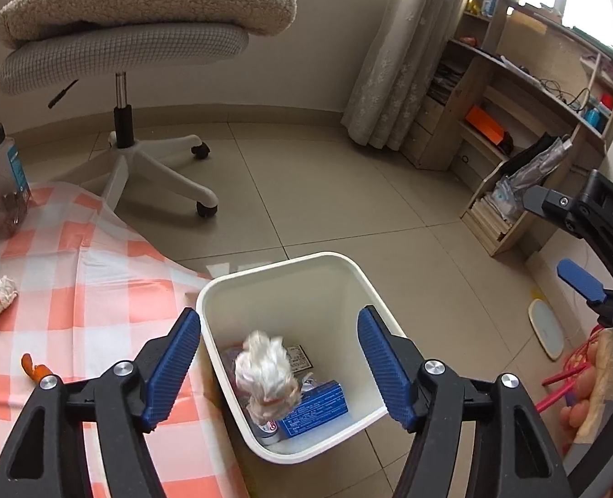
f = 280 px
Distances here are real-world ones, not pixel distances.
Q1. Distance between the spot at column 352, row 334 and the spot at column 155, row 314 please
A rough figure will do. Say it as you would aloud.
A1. twenty-eight centimetres

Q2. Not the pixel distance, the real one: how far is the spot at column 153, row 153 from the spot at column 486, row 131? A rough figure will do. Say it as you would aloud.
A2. one hundred forty-three centimetres

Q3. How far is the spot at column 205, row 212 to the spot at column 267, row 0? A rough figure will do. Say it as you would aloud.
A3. fifty-five centimetres

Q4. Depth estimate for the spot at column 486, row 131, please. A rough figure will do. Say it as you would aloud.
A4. one hundred nine centimetres

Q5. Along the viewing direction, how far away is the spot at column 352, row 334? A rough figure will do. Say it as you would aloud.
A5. forty-one centimetres

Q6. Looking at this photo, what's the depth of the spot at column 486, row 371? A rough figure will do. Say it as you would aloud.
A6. sixty-four centimetres

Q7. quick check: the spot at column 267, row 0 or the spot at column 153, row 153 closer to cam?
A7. the spot at column 267, row 0

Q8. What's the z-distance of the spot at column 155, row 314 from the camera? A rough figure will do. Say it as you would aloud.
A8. twenty-seven centimetres

